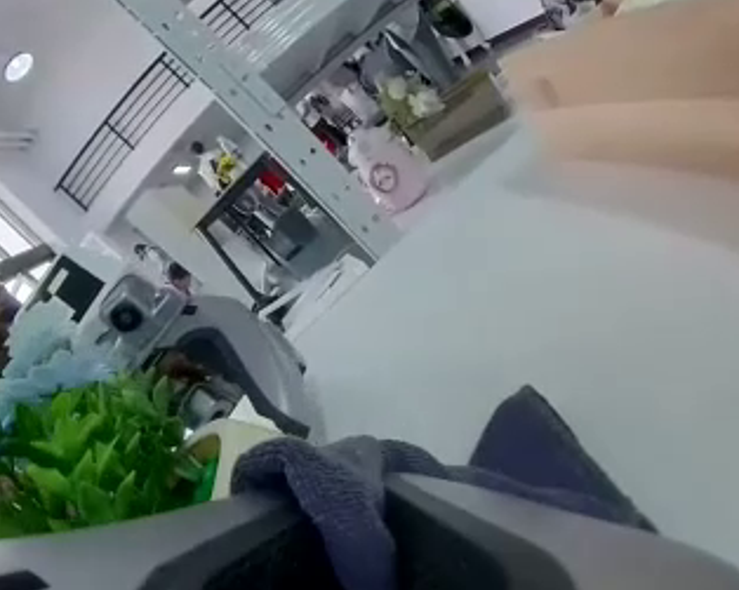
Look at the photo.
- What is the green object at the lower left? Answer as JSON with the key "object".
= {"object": "plant"}
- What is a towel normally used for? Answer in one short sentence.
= It is used for wiping or drying things.
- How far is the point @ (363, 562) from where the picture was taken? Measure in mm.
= 64
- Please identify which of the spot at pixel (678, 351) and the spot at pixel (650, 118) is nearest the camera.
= spot at pixel (678, 351)
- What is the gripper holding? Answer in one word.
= Cloth
